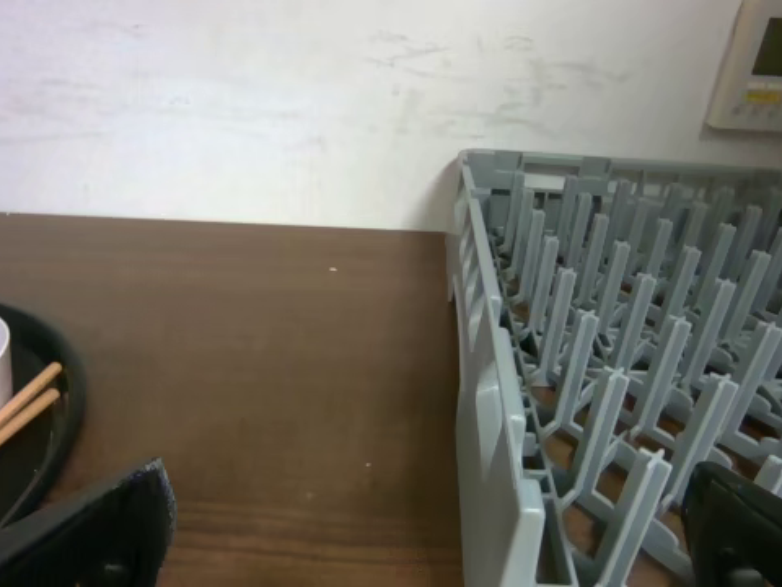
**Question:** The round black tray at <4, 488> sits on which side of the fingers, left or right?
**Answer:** I'd say left.

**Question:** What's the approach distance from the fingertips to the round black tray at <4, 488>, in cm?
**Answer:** 13.9 centimetres in the pointing direction.

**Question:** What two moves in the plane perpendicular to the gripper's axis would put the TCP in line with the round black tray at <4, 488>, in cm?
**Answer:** It's 22.6 centimetres to the left and 14.3 centimetres down.

